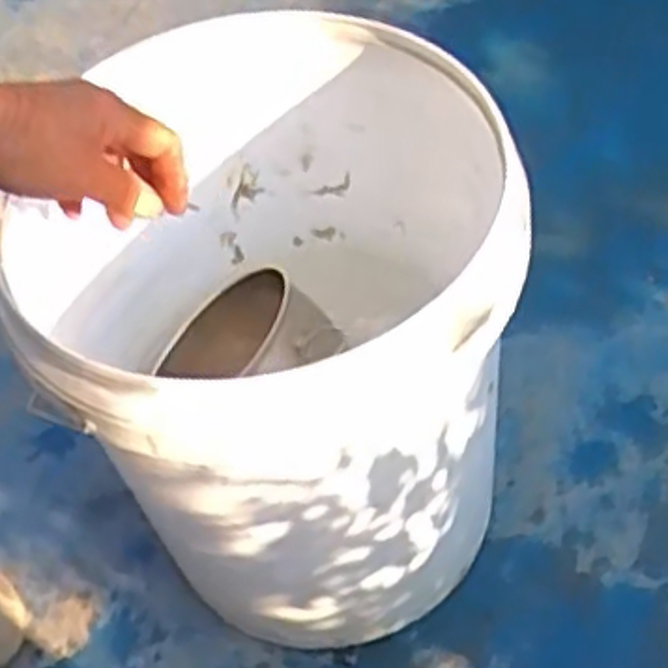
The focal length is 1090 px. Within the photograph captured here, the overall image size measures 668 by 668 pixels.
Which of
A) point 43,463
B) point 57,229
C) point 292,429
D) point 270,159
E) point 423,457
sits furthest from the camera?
point 43,463

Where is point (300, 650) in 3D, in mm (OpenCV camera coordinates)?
(-24, 237, 841)

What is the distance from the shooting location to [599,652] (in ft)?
2.685

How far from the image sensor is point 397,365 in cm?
56.3

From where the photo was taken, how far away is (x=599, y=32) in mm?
1276

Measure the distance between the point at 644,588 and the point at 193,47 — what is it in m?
0.528

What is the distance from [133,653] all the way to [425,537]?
26.4 cm

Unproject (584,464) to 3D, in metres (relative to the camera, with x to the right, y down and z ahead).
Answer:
(0.212, 0.110, 0.918)

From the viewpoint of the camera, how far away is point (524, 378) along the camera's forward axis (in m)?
0.958

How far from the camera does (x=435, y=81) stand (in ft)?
2.180

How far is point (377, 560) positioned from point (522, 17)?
802 millimetres

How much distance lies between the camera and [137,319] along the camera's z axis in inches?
35.16

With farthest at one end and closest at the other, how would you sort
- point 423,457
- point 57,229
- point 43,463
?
point 43,463, point 57,229, point 423,457

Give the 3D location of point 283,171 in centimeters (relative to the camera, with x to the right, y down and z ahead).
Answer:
(-3.8, -12.2, 81.2)

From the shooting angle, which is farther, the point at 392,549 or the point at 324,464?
the point at 392,549

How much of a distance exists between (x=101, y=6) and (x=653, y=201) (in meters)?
0.702

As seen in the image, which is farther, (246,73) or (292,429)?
(246,73)

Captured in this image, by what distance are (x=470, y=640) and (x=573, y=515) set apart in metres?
0.136

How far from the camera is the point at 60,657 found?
863mm

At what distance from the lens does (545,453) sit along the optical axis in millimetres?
924

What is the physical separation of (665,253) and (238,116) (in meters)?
0.477

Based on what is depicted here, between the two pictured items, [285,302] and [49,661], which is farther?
[49,661]

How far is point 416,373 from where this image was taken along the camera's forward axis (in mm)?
578
